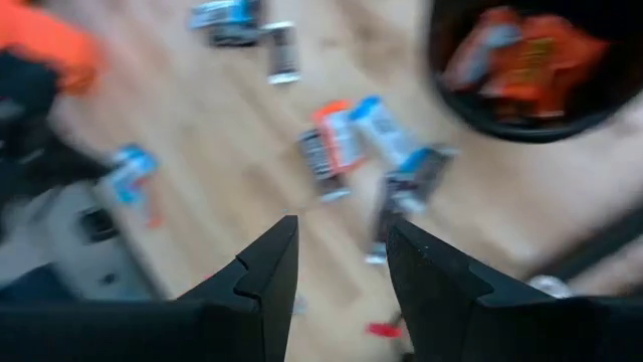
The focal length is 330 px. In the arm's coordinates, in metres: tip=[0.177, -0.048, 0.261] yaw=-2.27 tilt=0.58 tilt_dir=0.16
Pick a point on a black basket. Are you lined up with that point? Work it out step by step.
Black basket: at (608, 18)
Spot straight below the gripper: (441, 197)
Gap right in the picture ≈ 0.130 m
Gap up in the picture ≈ 0.145 m
Picture right, in the arm's axes = (cos(yaw), sin(yaw)) = (cos(-2.27), sin(-2.27)) = (-0.644, -0.765)
Picture up, in the arm's axes = (-sin(yaw), cos(yaw)) = (0.765, -0.644)
Move = gap right * picture right + gap up * picture up = 0.130 * (-0.644, -0.765) + 0.145 * (0.765, -0.644) = (0.027, -0.193) m
Goal = tip + move = (0.177, -0.048) + (0.027, -0.193) = (0.204, -0.241) m
Distance to move = sqrt(0.027^2 + (-0.193)^2) = 0.195 m
Lined up (within 0.02 m)? 0.195 >= 0.02, so no
